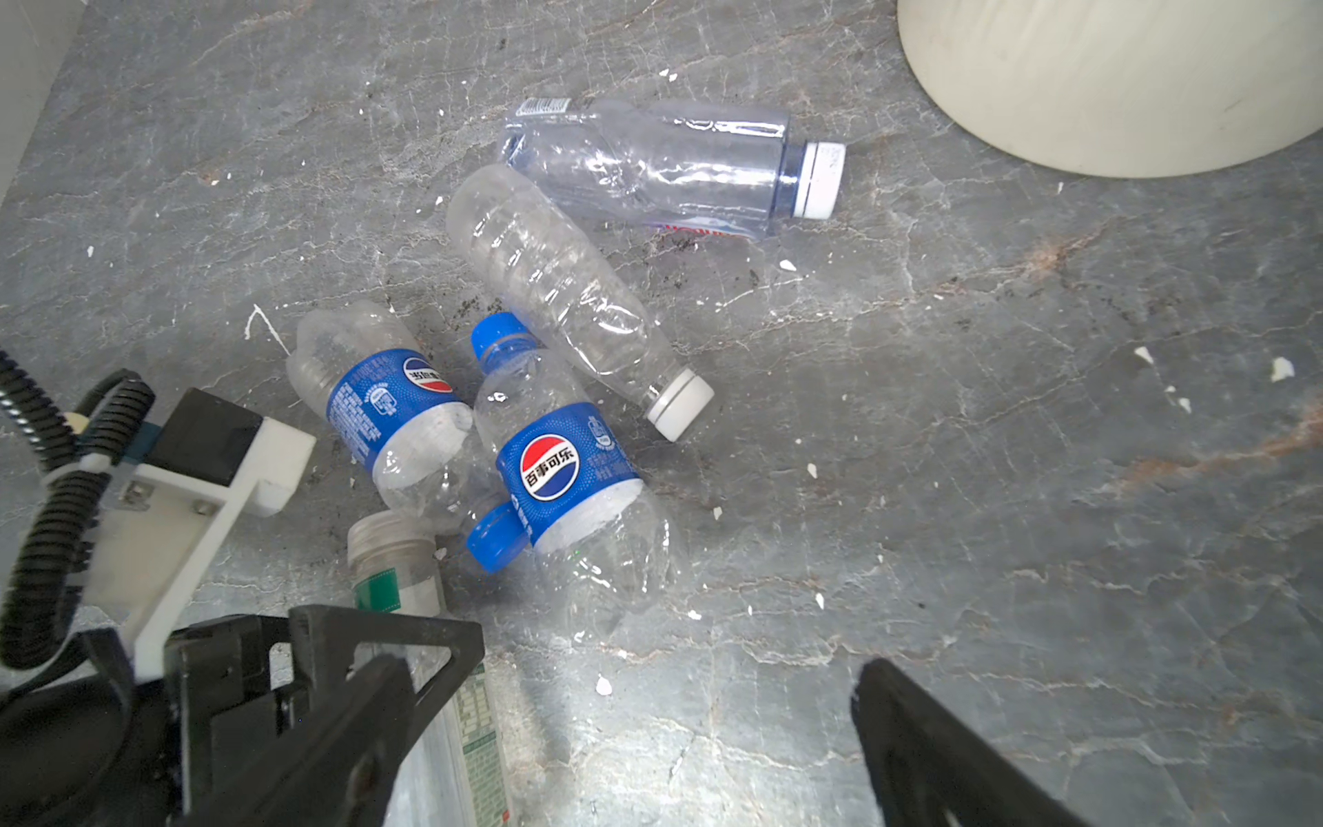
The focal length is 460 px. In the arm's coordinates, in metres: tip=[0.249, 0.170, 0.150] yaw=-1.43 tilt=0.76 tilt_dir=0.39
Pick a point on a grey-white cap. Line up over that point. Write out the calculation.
Grey-white cap: pixel (391, 534)
Going straight down, the gripper lands at: (693, 602)
Gap right in the picture ≈ -0.142 m
Gap up in the picture ≈ 0.030 m
Picture right, in the arm's axes = (cos(yaw), sin(yaw)) = (cos(-1.43), sin(-1.43)) = (0.140, -0.990)
Picture up, in the arm's axes = (-sin(yaw), cos(yaw)) = (0.990, 0.140)
Move = gap right * picture right + gap up * picture up = -0.142 * (0.140, -0.990) + 0.030 * (0.990, 0.140) = (0.010, 0.145) m
New position = tip + move = (0.249, 0.170) + (0.010, 0.145) = (0.259, 0.315) m
Distance to move = sqrt(0.010^2 + 0.145^2) = 0.145 m
Lined up before moving (within 0.02 m)? 0.145 >= 0.02, so no
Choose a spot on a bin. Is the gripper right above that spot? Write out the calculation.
Bin: pixel (1117, 87)
Going straight down, the gripper lands at: (693, 602)
Gap right in the picture ≈ 0.185 m
Gap up in the picture ≈ 0.195 m
Picture right, in the arm's axes = (cos(yaw), sin(yaw)) = (cos(-1.43), sin(-1.43)) = (0.140, -0.990)
Picture up, in the arm's axes = (-sin(yaw), cos(yaw)) = (0.990, 0.140)
Move = gap right * picture right + gap up * picture up = 0.185 * (0.140, -0.990) + 0.195 * (0.990, 0.140) = (0.219, -0.156) m
New position = tip + move = (0.249, 0.170) + (0.219, -0.156) = (0.468, 0.014) m
Distance to move = sqrt(0.219^2 + (-0.156)^2) = 0.269 m
Lined up (within 0.02 m)? 0.269 >= 0.02, so no
